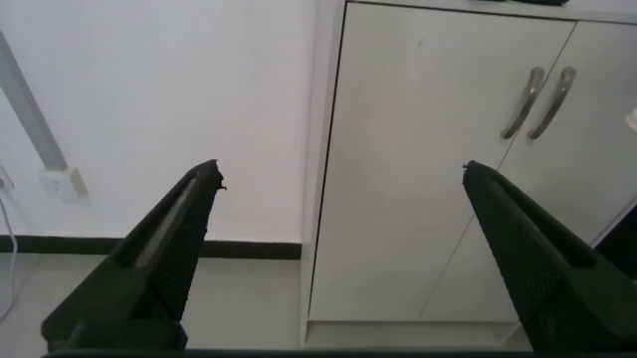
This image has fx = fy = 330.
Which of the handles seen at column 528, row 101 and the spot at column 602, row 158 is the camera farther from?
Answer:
the spot at column 602, row 158
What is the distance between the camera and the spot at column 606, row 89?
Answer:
37.4 cm
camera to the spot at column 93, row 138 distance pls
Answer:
65.3 cm
